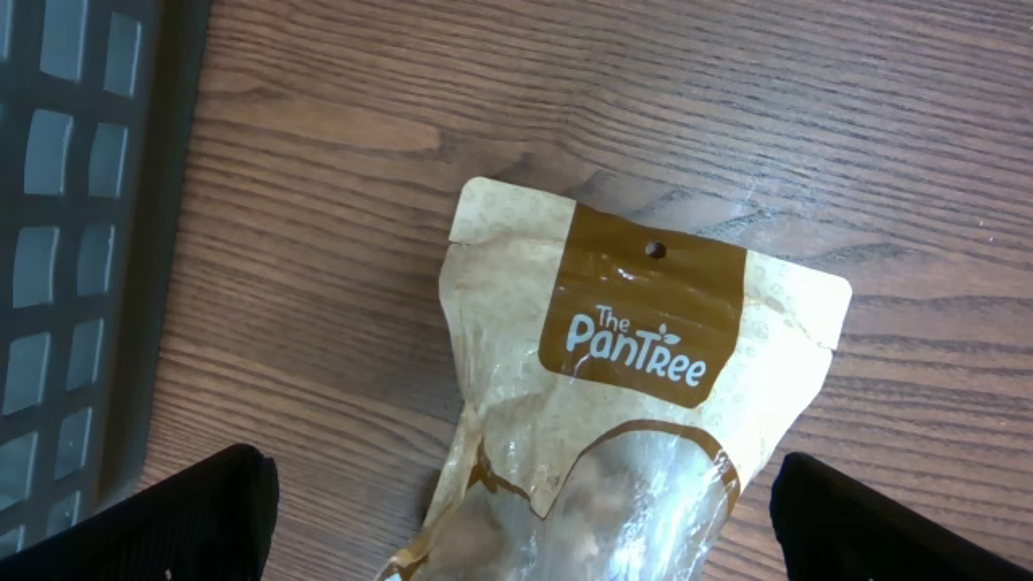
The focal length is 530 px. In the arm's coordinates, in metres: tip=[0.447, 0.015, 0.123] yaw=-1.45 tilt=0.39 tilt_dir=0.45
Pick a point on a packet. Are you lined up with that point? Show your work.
Packet: pixel (648, 336)
Going straight down, the gripper lands at: (550, 366)
Offset right in the image ≈ 0.033 m
Offset up in the image ≈ 0.010 m
Image right, in the arm's axes = (cos(yaw), sin(yaw)) = (cos(-1.45), sin(-1.45)) = (0.121, -0.993)
Image up, in the arm's axes = (-sin(yaw), cos(yaw)) = (0.993, 0.121)
Move = offset right * image right + offset up * image up = 0.033 * (0.121, -0.993) + 0.010 * (0.993, 0.121) = (0.014, -0.032) m
Goal = tip + move = (0.447, 0.015) + (0.014, -0.032) = (0.461, -0.017) m
Length of the move = sqrt(0.014^2 + (-0.032)^2) = 0.035 m
Lined up (within 0.02 m)? 0.035 >= 0.02, so no
